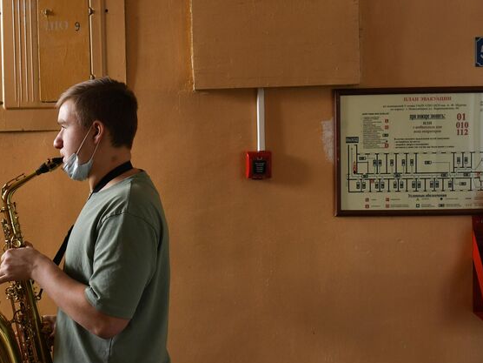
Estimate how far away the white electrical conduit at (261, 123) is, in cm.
202.3
